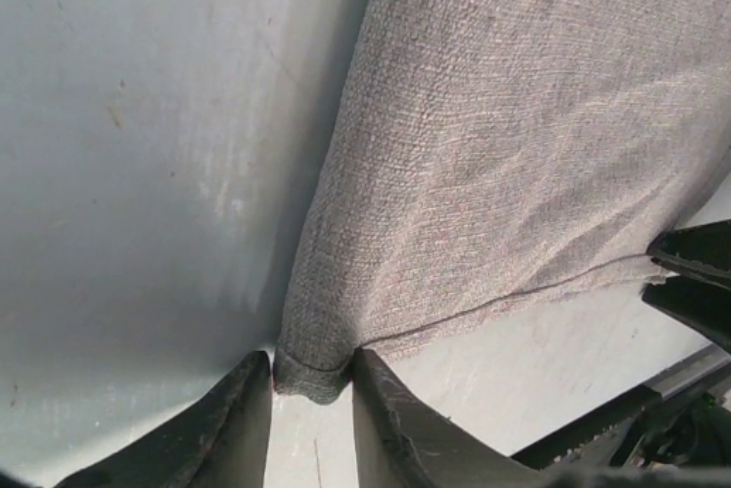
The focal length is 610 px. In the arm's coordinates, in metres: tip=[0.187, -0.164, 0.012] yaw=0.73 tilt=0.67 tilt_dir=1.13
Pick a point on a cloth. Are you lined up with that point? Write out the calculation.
Cloth: pixel (576, 74)
Spot straight below the gripper: (294, 355)
Gap right in the image: about 0.098 m
Gap up in the image: about 0.051 m
Image right, in the arm's axes = (cos(yaw), sin(yaw)) = (cos(0.73), sin(0.73)) = (0.745, 0.667)
Image up, in the arm's axes = (-sin(yaw), cos(yaw)) = (-0.667, 0.745)
Move = gap right * image right + gap up * image up = 0.098 * (0.745, 0.667) + 0.051 * (-0.667, 0.745) = (0.039, 0.103) m
Goal = tip + move = (0.187, -0.164) + (0.039, 0.103) = (0.226, -0.061) m
Distance to move = sqrt(0.039^2 + 0.103^2) = 0.110 m
Lined up (within 0.02 m)? 0.110 >= 0.02, so no
